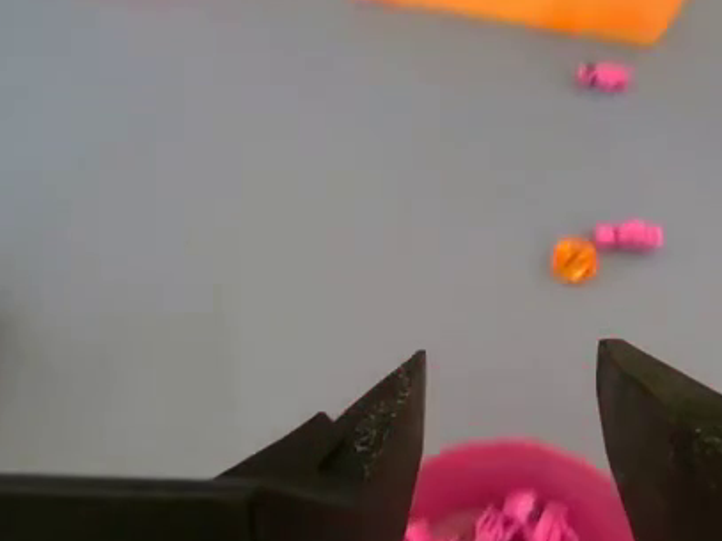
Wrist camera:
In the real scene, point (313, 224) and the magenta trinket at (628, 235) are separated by 6.6 inches, point to point.
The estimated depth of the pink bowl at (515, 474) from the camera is 8.3 inches.
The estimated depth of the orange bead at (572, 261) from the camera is 11.3 inches.
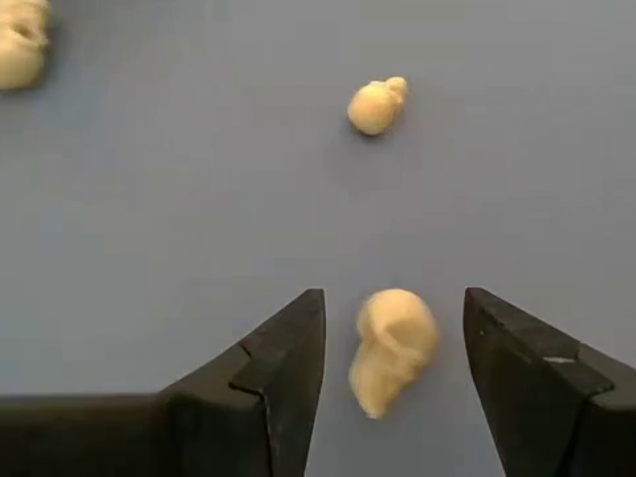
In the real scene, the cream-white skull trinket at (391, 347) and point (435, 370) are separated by 0.9 inches, point to point.
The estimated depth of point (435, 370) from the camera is 5.1 inches.
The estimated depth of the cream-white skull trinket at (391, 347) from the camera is 4.5 inches.
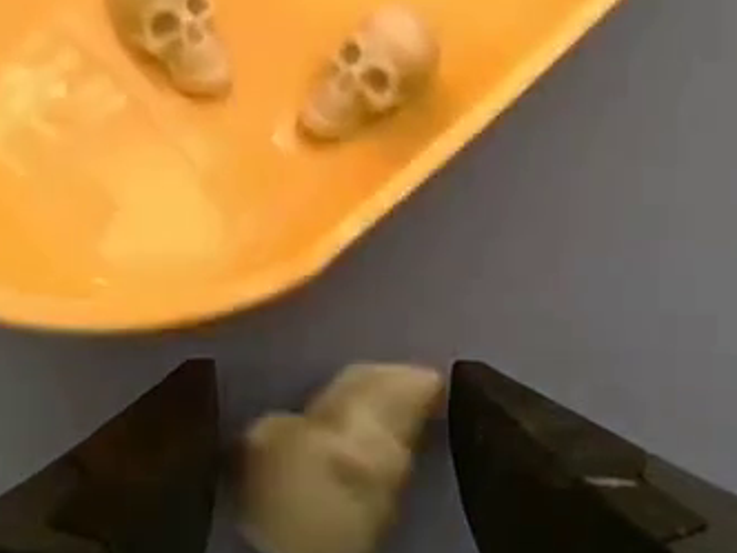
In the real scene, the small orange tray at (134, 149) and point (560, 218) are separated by 2.8 inches, point to point.
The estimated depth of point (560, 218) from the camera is 4.9 inches.
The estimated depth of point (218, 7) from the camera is 4.7 inches.
